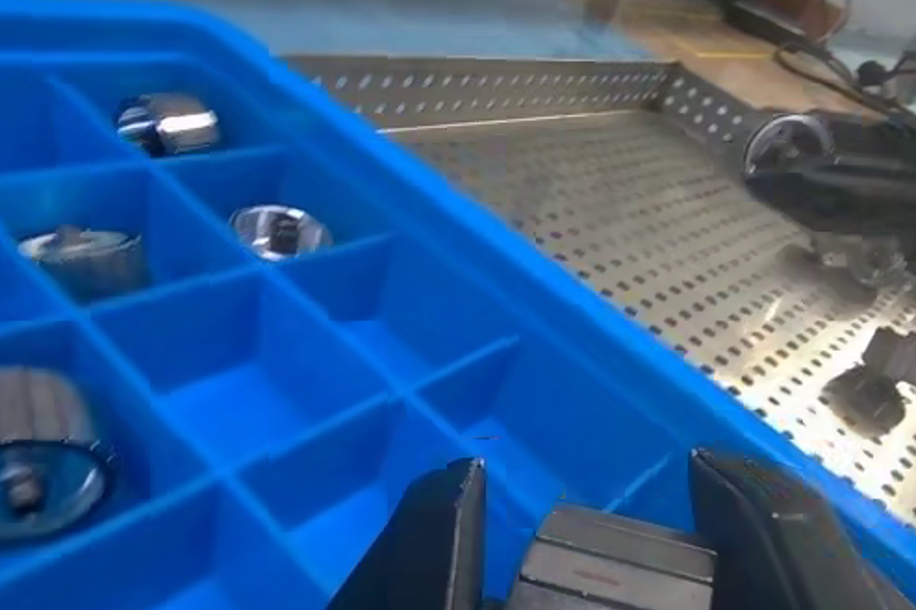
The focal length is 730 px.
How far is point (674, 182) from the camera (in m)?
0.474
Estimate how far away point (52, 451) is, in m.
0.138
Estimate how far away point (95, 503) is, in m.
0.150
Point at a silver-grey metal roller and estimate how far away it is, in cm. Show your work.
Location: (21, 460)
Edges: (18, 366), (18, 542)
Size in the image = 542 - 366 = 176 px
Actual size ≈ 3.5 cm
Distance from the camera = focal length · actual size / size in the image = 730 · 3.5 / 176 = 14.5 cm
